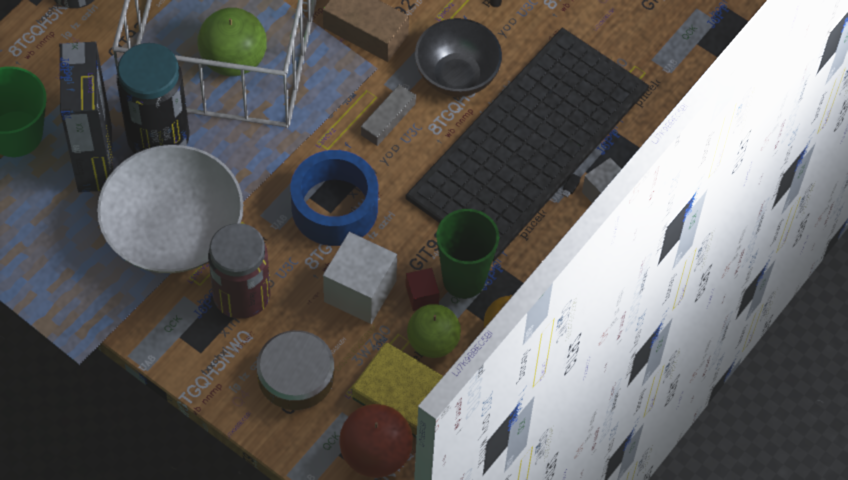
What is the distance between the camera and the box at <85, 115>? Answer: 2.47 metres
Give the depth of the can at <295, 370> relative to the camera. Answer: 2.48 metres
What depth would a depth sensor at the camera report for the plug at <571, 185>? Answer: 2.63 metres
Kindly provide the distance between the box at <85, 115> and the plug at <571, 185>. Answer: 0.57 metres
